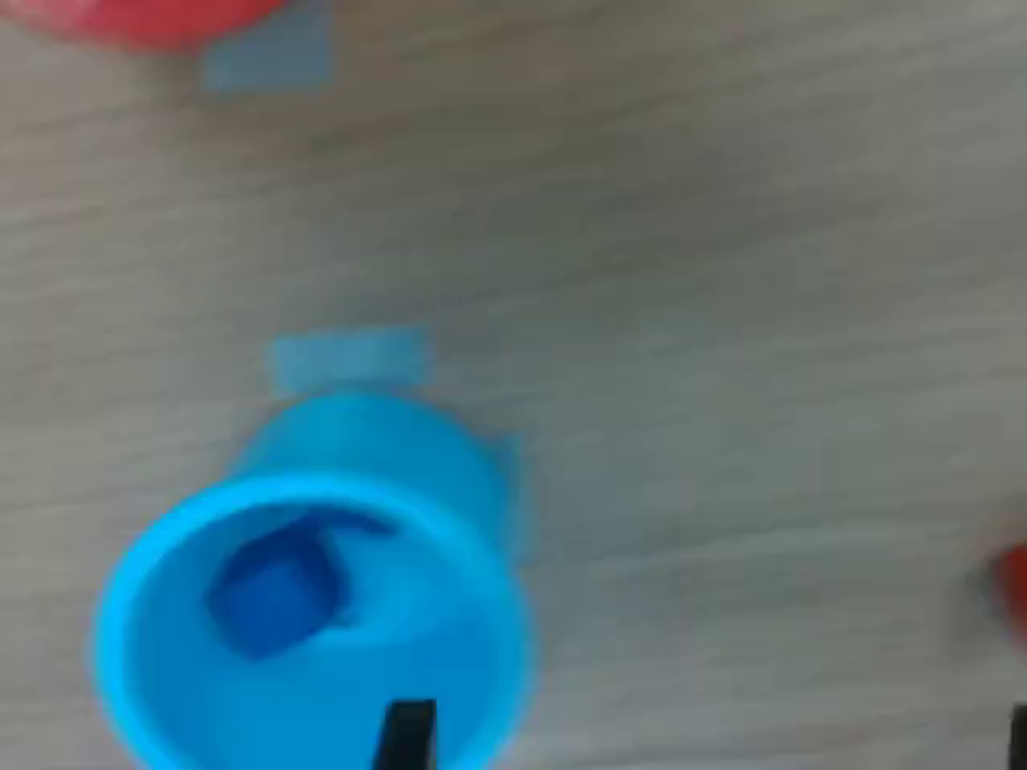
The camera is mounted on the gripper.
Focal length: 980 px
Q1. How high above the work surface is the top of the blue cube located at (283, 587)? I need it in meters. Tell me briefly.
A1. It reaches 0.031 m.

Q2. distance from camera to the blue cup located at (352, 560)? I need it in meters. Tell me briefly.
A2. Around 0.299 m.

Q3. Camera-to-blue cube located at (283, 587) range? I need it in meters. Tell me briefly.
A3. 0.273 m.

